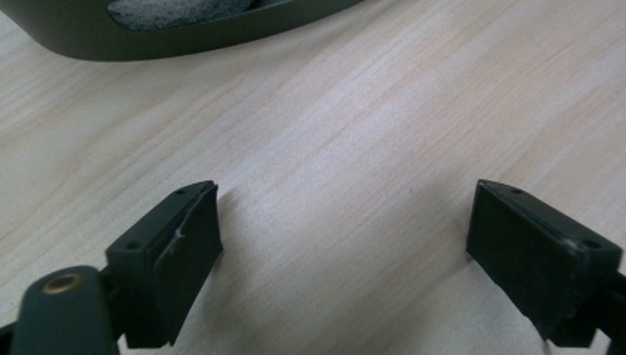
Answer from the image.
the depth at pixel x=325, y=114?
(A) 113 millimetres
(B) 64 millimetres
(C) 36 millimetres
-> A
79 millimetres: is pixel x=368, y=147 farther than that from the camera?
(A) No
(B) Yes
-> B
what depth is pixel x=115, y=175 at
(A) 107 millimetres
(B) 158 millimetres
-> A
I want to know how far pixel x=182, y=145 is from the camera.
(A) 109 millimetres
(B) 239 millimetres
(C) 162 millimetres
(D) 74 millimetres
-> A
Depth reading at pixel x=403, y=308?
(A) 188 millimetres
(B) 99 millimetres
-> B
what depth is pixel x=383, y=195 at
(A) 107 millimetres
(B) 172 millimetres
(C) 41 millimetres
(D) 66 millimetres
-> A
